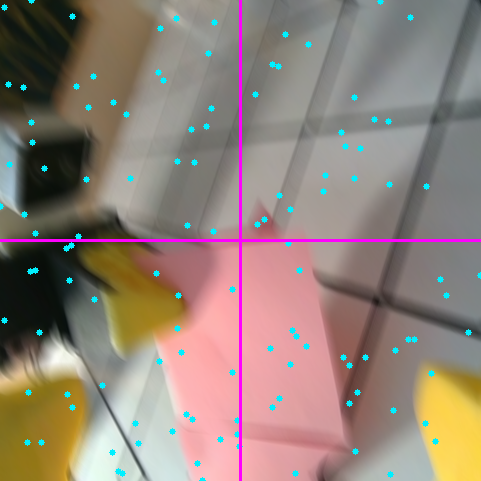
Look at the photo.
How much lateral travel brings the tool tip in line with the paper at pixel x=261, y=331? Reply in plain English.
Best guess: 0.3in right.
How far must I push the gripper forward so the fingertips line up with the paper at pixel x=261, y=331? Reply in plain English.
Approximately 2.9in.
